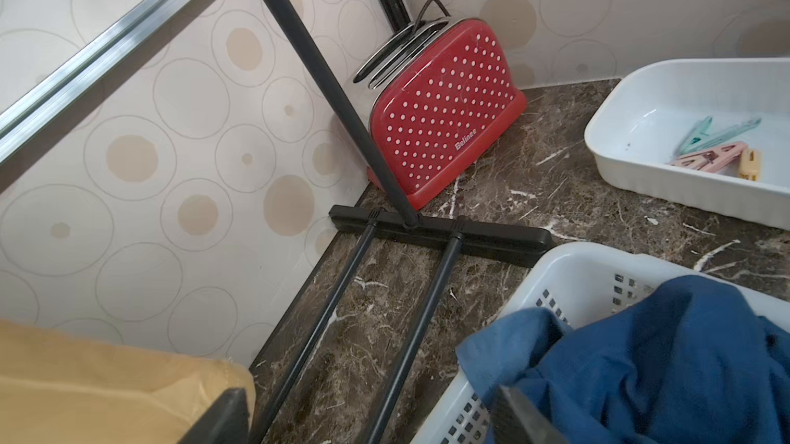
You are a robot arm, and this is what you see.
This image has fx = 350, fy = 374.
axial distance tip to the white tray at 588,279 (centimetres) ... 18.5
delta to the blue cloth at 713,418 (gripper frame) (centimetres) ... right 18.0 / down 8.8 / forward 5.4
fingertip-to-white tray at 588,279 lateral offset (centimetres) ... right 19.1
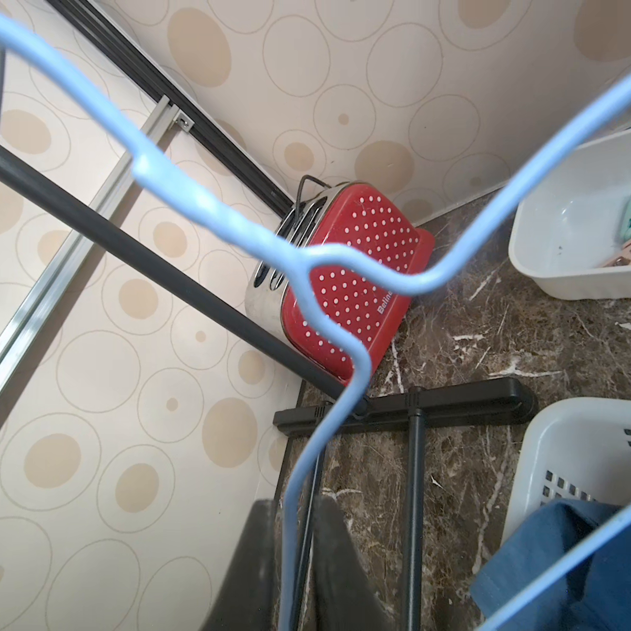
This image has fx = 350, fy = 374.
axial distance tip to the red toaster (centimetres) ... 42.7
fingertip-to-red toaster lateral offset (centimetres) ... right 8.0
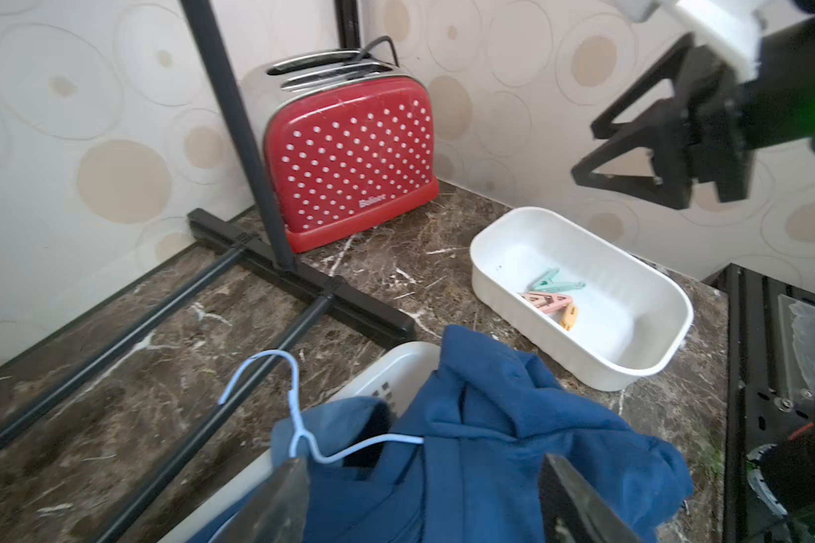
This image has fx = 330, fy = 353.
axial distance tip to the blue cloth at 431,517 (centimetres) ... 4.8
fingertip-to-blue cloth at 431,517 lateral offset (centimetres) ... right 0.5
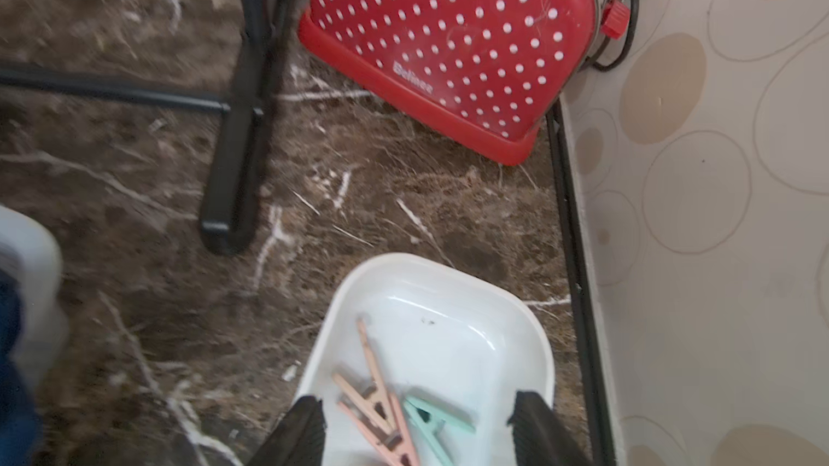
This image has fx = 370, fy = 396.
axial distance tip to the white tray at 457,339 (centimetres) ... 17.1
fingertip-to-white tray at 457,339 lateral offset (centimetres) ... right 3.2
